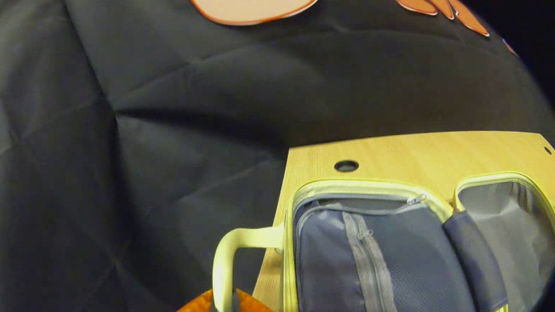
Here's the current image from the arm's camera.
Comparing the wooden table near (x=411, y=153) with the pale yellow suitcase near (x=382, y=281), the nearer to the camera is the pale yellow suitcase.
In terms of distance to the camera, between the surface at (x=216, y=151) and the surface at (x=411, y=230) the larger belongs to the surface at (x=216, y=151).
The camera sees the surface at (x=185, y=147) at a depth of 0.544 metres.
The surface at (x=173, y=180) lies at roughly 0.581 metres from the camera.
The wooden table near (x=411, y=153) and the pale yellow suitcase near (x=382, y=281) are 0.326 metres apart.
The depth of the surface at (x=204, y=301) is 0.101 metres.
